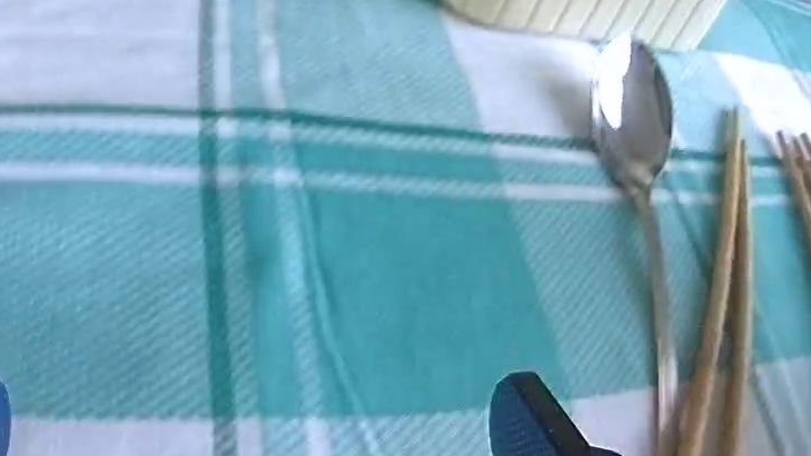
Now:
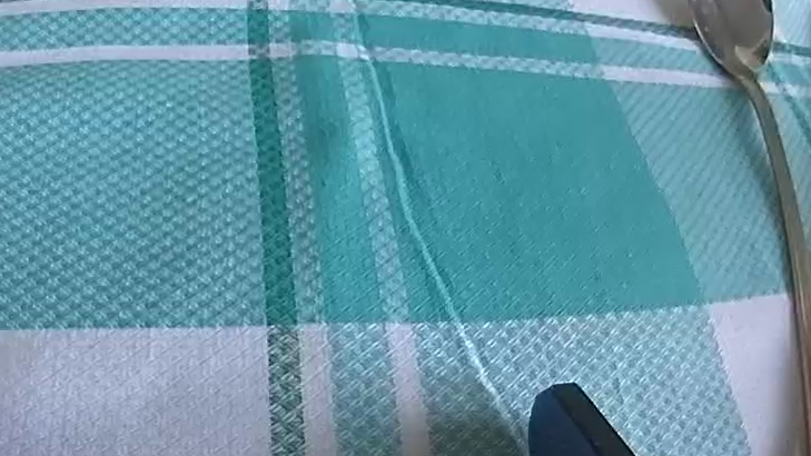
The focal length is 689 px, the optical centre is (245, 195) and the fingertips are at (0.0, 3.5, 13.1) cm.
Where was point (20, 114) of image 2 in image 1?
[8, 227]
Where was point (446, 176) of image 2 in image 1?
[359, 293]
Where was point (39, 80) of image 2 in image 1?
[22, 196]
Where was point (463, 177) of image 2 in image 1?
[373, 294]
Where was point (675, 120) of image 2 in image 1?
[564, 235]
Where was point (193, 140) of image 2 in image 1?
[154, 257]
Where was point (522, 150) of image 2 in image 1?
[424, 269]
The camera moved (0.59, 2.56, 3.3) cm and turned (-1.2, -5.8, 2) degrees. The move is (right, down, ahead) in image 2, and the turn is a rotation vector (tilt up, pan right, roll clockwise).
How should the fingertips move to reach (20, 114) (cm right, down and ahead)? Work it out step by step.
Match in image 1: (8, 227)
Lens distortion: small
Corrected for the turn = (8, 227) rotated by (1.2, 5.8, -2) degrees = (85, 219)
Disparity in y = 219 - 114 = 105 px
Pixels from centre = 219 - 195 = 24 px
Depth = (focal length * move down - pixels from centre * move ahead) / disparity = (689 * 2.56 - 24 * 3.3) / 105 = (1763.84 - 79.2) / 105 = 1684.64 / 105 = 16.0 cm
Right of the camera ~ -5.5 cm
Down from the camera ~ -2.0 cm
Offset = (right, down, depth) - fingertips = (-5.5, -2.0, 16.0) - (0.0, 3.5, 13.1) = (-5.5, -5.5, 2.9) cm
Between the fingers? no
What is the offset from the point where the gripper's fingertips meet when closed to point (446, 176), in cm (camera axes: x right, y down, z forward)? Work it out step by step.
Match in image 1: (359, 293)
Lens distortion: small
Corrected for the turn = (359, 293) rotated by (1.2, 5.8, -2) degrees = (435, 275)
Disparity in y = 275 - 176 = 99 px
Pixels from centre = 275 - 195 = 80 px
Depth = (focal length * move down - pixels from centre * move ahead) / disparity = (689 * 2.56 - 80 * 3.3) / 99 = (1763.84 - 264) / 99 = 1499.84 / 99 = 15.1 cm
Right of the camera ~ 4.6 cm
Down from the camera ~ -0.4 cm
Offset = (right, down, depth) - fingertips = (4.6, -0.4, 15.1) - (0.0, 3.5, 13.1) = (4.6, -3.9, 2.0) cm
Between the fingers? no
